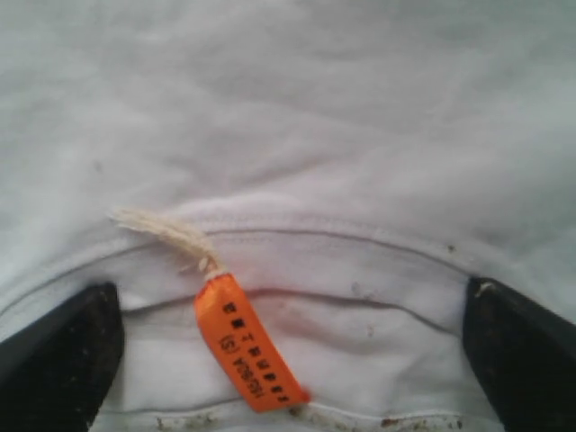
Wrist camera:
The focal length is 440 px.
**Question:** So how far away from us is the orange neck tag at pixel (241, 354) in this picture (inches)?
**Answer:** 4.3 in

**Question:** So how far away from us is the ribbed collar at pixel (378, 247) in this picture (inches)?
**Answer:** 4.6 in

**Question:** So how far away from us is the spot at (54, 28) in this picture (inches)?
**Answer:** 4.0 in

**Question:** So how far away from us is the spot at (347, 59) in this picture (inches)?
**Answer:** 4.1 in

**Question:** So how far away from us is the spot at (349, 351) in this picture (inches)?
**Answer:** 5.0 in

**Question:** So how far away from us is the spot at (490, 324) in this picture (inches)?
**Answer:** 4.2 in

